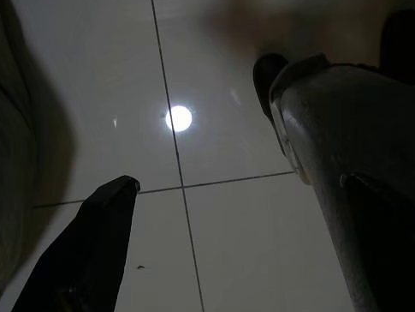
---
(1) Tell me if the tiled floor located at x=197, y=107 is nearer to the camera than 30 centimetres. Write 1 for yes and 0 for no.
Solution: 0
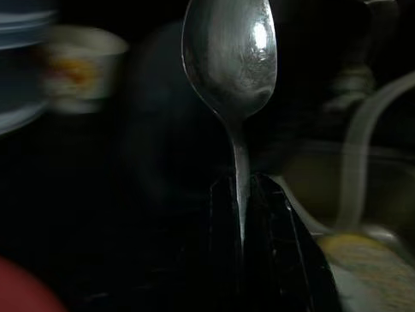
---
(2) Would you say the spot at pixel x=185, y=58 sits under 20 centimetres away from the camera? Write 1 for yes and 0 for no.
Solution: 1
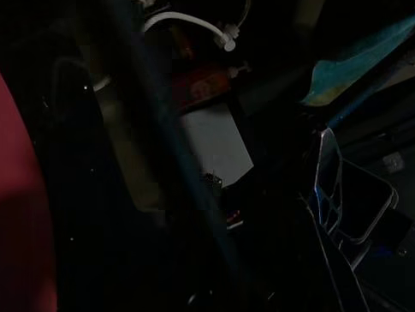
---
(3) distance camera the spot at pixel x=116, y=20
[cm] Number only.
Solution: 5.8
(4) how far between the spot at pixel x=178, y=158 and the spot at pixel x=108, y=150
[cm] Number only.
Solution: 9.5
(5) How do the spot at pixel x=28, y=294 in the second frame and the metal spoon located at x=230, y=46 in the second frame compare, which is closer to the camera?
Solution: metal spoon located at x=230, y=46 in the second frame
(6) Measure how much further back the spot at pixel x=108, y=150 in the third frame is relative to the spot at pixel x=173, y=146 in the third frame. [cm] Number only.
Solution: 8.8
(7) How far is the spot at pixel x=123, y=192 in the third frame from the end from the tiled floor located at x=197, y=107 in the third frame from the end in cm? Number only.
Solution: 50.7
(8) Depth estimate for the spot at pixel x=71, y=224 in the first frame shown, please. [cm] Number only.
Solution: 8.2
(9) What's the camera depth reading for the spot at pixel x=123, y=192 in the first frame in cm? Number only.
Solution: 9.8
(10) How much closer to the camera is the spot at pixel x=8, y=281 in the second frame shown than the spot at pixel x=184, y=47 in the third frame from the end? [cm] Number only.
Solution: 33.9
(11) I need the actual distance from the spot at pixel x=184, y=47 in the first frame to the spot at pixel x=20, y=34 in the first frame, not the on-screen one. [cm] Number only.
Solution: 25.7
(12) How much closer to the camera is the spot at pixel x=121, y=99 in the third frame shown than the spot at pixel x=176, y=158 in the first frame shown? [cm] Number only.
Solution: 55.4
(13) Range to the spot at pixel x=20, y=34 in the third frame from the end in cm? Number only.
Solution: 54.0
